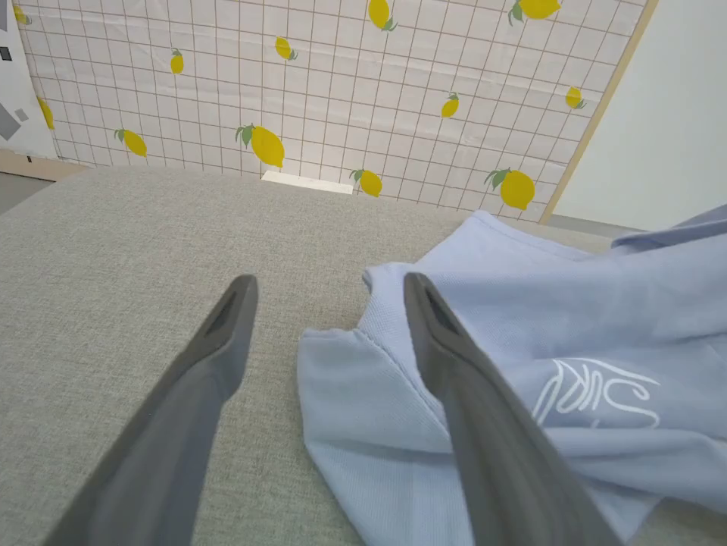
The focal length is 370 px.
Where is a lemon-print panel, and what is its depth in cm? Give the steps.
Pixel: (325, 92)
Endpoints: (51, 111), (597, 111)
Size in pixels = 597 - 51 = 546 px
True size ≈ 123.4 cm
Distance from the camera = focal length × true size / size in pixels = 370 × 123.4 / 546 = 83.6 cm
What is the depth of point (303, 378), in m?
0.169
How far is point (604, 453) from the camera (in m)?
0.144
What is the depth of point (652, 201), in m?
0.995
